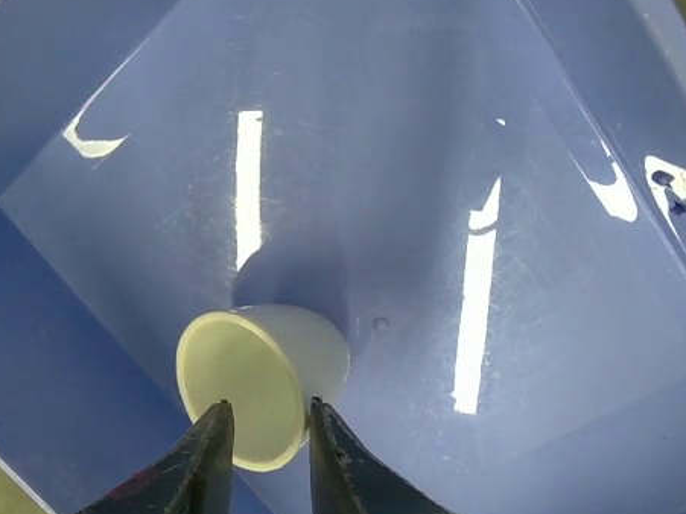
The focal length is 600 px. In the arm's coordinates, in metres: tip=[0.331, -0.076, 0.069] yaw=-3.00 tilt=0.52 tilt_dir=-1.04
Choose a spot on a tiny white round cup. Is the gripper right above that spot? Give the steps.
Tiny white round cup: pixel (230, 341)
Where the gripper would land: (285, 384)
Gap right in the image ≈ -0.017 m
Gap up in the image ≈ 0.009 m
Image right, in the arm's axes = (cos(yaw), sin(yaw)) = (cos(-3.00), sin(-3.00)) = (-0.990, -0.141)
Image up, in the arm's axes = (-sin(yaw), cos(yaw)) = (0.141, -0.990)
Move = gap right × image right + gap up × image up = -0.017 × (-0.990, -0.141) + 0.009 × (0.141, -0.990) = (0.018, -0.007) m
New position = tip + move = (0.331, -0.076) + (0.018, -0.007) = (0.349, -0.083) m
Length of the move = √(0.018² + (-0.007)²) = 0.019 m
Lined up (within 0.02 m)? 0.019 < 0.02, so yes
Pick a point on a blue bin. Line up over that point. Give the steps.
Blue bin: pixel (496, 169)
Where the gripper would land: (285, 384)
Gap right in the image ≈ 0.051 m
Gap up in the image ≈ 0.056 m
Image right, in the arm's axes = (cos(yaw), sin(yaw)) = (cos(-3.00), sin(-3.00)) = (-0.990, -0.141)
Image up, in the arm's axes = (-sin(yaw), cos(yaw)) = (0.141, -0.990)
Move = gap right × image right + gap up × image up = 0.051 × (-0.990, -0.141) + 0.056 × (0.141, -0.990) = (-0.043, -0.063) m
New position = tip + move = (0.331, -0.076) + (-0.043, -0.063) = (0.288, -0.139) m
Length of the move = √((-0.043)² + (-0.063)²) = 0.076 m
Lined up before moving (within 0.02 m)? 0.076 ≥ 0.02, so no
